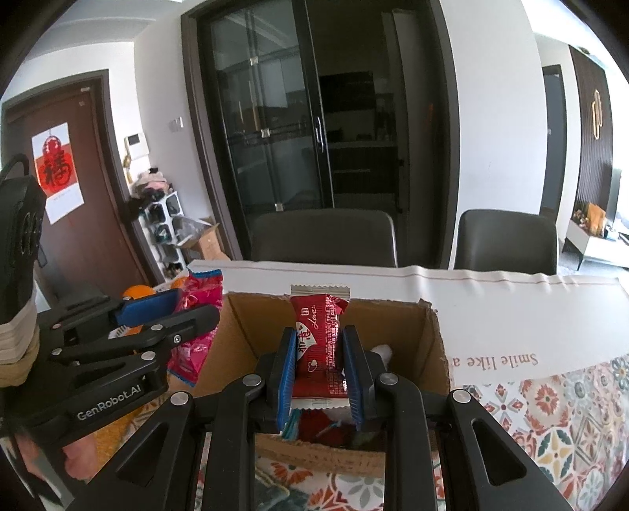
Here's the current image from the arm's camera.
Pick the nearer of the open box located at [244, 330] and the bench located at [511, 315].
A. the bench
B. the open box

B

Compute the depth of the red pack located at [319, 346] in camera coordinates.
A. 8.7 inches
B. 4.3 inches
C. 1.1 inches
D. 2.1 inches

B

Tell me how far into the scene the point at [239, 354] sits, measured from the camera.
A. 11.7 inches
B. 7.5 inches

A

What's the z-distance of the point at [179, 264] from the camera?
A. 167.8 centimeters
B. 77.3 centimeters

A

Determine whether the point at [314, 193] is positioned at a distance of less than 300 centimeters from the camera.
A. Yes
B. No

A

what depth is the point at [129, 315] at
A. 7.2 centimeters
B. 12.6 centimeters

B

